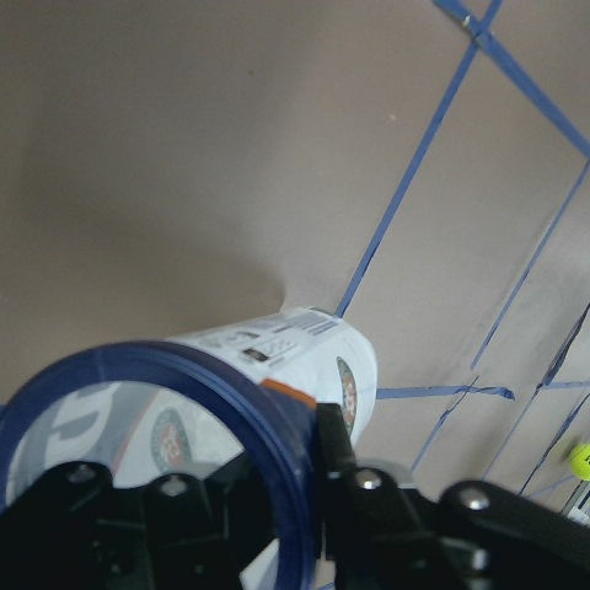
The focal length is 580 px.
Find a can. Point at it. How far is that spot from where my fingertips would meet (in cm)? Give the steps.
Where the fingertips would meet: pixel (307, 432), depth: about 15.9 cm
Can: pixel (148, 408), depth: about 18.7 cm
Forward = object depth - fingertip depth = 18.7 - 15.9 = 2.8 cm
Right of the fingertips: about -5.0 cm
Down from the fingertips: about -0.1 cm
Straight-line distance = sqrt(forward^2 + right^2 + down^2) = sqrt(2.8^2 + (-5.0)^2 + (-0.1)^2) = 5.7 cm
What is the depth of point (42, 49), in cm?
18.5
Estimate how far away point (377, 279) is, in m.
0.373
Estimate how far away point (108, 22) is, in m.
0.194
